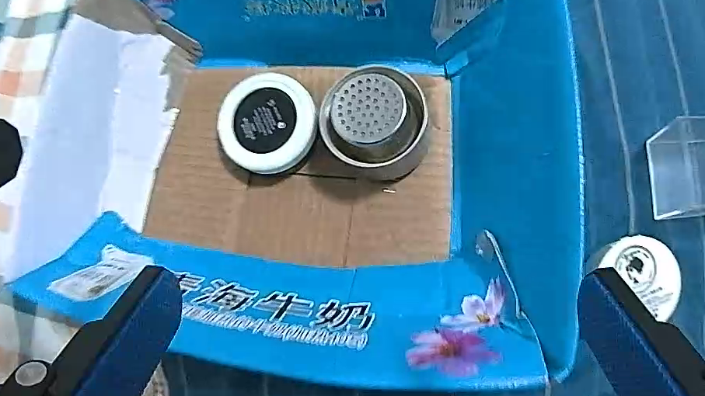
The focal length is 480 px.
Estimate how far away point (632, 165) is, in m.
0.322
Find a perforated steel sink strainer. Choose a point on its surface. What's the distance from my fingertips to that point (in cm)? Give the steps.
Where the fingertips would meet: pixel (381, 264), depth ≈ 12.9 cm
Perforated steel sink strainer: pixel (375, 116), depth ≈ 28.5 cm
Forward = object depth - fingertip depth = 28.5 - 12.9 = 15.6 cm
Right of the fingertips ≈ -0.3 cm
Down from the fingertips ≈ -4.7 cm
Distance = √(forward² + right² + down²) = √(15.6² + (-0.3)² + (-4.7)²) = 16.3 cm
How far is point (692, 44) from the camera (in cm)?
34.6
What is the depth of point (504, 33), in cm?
29.4
